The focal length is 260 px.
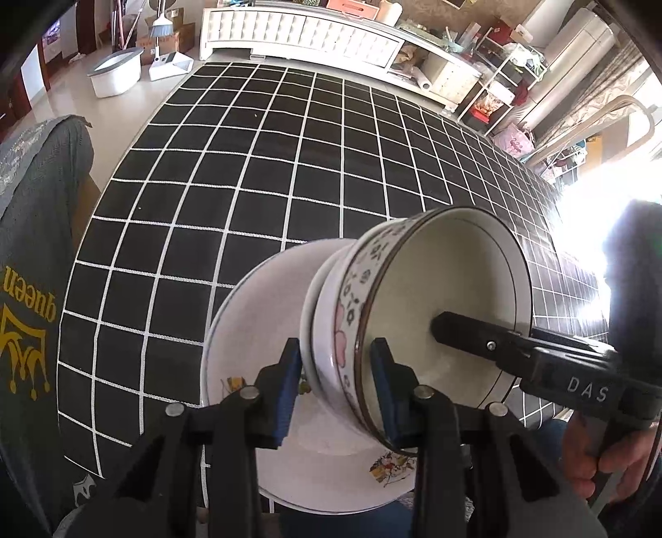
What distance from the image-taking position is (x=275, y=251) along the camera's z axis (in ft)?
0.551

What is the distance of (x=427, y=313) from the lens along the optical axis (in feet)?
0.424

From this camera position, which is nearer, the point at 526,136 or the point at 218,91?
the point at 218,91

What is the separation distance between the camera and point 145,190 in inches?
6.01

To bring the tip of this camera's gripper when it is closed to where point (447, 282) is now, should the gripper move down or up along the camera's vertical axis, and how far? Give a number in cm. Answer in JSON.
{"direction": "up", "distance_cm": 3.2}

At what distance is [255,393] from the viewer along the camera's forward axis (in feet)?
0.237

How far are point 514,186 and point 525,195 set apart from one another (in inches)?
1.30

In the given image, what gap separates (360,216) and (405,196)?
0.062 m

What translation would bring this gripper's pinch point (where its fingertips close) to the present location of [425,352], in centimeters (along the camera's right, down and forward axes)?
(5.2, 0.7, 0.3)

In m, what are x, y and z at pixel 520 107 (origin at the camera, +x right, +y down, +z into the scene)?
(1.319, -1.215, 1.120)

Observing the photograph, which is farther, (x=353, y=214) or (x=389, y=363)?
(x=353, y=214)

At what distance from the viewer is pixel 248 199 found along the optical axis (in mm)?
177

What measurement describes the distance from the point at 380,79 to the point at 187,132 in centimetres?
152.8

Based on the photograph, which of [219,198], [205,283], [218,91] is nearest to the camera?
[205,283]

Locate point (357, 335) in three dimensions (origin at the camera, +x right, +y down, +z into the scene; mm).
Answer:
(7, 18, 76)

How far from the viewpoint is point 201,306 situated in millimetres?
140

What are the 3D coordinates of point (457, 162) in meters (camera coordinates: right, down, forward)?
(0.170, -0.161, 0.297)

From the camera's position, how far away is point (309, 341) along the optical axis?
0.100 meters

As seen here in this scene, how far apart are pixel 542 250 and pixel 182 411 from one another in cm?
46.3

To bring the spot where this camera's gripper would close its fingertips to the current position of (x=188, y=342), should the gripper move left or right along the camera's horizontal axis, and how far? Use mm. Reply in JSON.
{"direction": "left", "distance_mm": 88}

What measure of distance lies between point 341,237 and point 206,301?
0.349ft

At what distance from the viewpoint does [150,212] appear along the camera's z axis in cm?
14.9

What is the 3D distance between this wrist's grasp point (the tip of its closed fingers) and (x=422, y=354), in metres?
0.050

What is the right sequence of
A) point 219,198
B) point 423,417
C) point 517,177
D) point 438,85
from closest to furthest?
point 423,417 → point 219,198 → point 517,177 → point 438,85

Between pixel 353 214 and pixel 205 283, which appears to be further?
pixel 353 214

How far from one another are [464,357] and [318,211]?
14.8 centimetres

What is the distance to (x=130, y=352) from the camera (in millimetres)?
114
